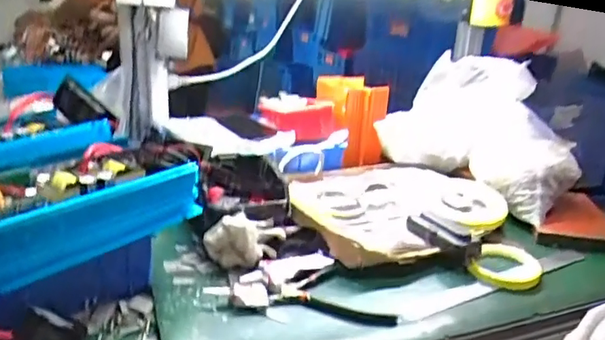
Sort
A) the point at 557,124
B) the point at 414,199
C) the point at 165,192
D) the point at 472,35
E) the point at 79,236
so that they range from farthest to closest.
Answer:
the point at 557,124 → the point at 472,35 → the point at 414,199 → the point at 165,192 → the point at 79,236

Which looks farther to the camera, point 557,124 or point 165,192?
point 557,124

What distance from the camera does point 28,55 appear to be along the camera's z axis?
5.086 feet

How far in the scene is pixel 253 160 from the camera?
0.79 meters

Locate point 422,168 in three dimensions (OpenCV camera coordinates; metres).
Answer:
(0.210, -0.002, 0.893)

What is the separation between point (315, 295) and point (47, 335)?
0.964ft

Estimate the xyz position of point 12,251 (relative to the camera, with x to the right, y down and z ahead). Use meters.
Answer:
(-0.250, 0.070, 0.441)

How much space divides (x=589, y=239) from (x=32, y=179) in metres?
0.72

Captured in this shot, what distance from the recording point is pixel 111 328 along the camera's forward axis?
518 millimetres

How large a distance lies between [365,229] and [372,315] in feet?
0.54

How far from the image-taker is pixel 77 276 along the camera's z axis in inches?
22.59

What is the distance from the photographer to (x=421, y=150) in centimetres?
101.1

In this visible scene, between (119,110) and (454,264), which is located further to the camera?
(119,110)

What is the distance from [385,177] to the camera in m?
0.88

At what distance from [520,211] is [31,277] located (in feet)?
2.13

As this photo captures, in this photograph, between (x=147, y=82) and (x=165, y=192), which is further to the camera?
(x=147, y=82)

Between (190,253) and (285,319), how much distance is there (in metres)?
0.16

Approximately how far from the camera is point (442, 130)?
100.9cm

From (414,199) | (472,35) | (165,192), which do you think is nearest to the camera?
(165,192)

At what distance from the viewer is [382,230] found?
2.364ft

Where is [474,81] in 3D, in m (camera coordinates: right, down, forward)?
(0.320, -0.164, 0.952)

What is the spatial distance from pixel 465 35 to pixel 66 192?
0.83 metres

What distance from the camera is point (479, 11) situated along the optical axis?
980mm
